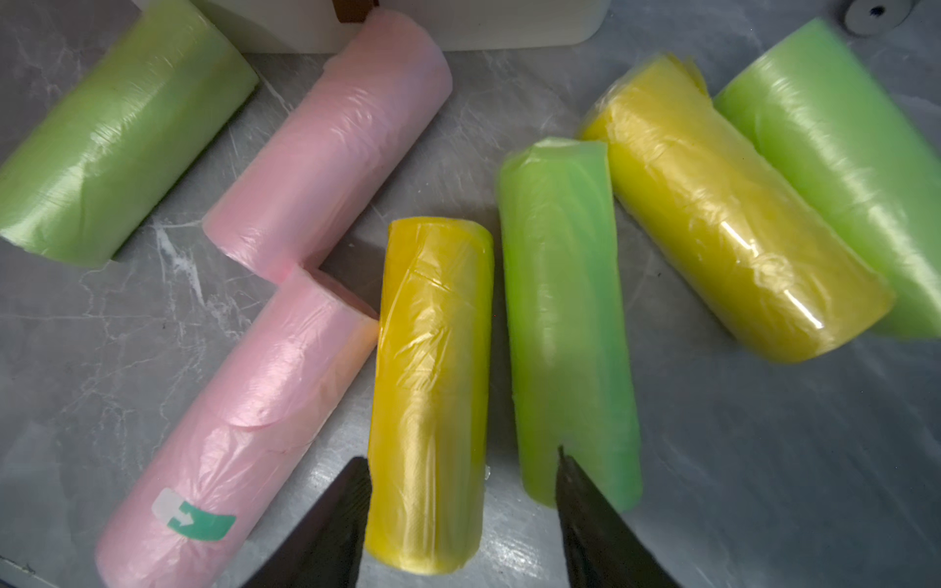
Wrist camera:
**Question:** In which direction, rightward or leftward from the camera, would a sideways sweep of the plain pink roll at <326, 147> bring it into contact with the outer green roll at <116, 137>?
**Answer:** leftward

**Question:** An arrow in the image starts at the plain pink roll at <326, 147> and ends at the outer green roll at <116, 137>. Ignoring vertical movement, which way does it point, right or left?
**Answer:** left

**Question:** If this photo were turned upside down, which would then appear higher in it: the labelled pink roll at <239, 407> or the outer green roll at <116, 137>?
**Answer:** the labelled pink roll

